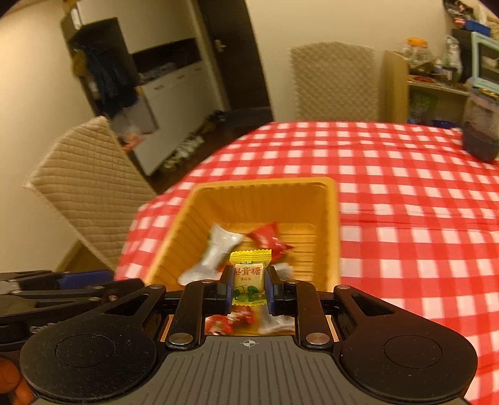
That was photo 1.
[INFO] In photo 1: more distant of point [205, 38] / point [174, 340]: Point [205, 38].
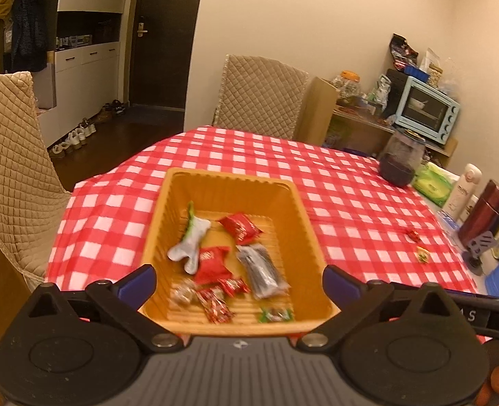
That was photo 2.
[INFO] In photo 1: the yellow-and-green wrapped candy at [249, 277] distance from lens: 14.0 cm.
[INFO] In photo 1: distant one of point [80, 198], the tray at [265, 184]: Point [80, 198].
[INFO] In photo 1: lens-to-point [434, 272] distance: 22.4 cm.
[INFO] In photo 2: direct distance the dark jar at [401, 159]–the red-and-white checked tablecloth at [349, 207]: 28.9 cm.
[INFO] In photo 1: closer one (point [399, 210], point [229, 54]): Point [399, 210].
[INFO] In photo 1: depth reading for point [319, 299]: 8.8 cm.
